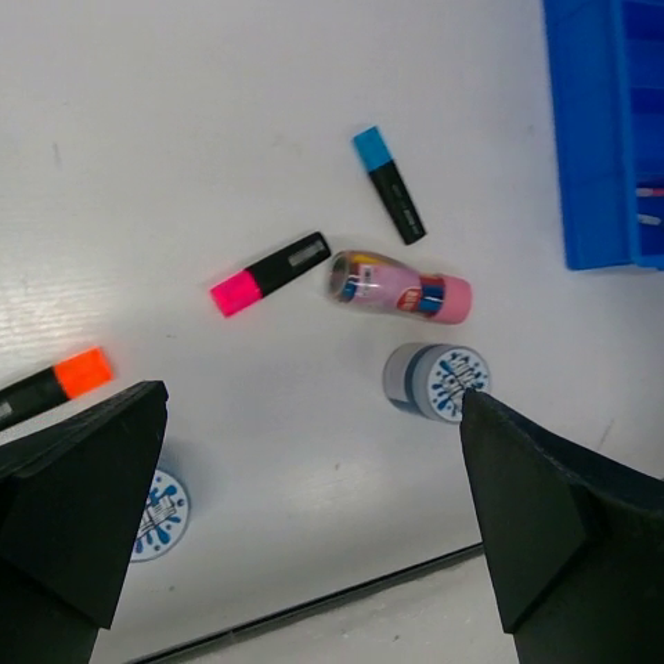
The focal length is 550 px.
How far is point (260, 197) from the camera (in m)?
0.441
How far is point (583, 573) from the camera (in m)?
0.076
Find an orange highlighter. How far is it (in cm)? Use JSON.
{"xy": [31, 394], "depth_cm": 36.7}
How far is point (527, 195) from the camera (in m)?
0.545
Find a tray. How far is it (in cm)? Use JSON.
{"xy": [594, 166], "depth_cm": 51.7}
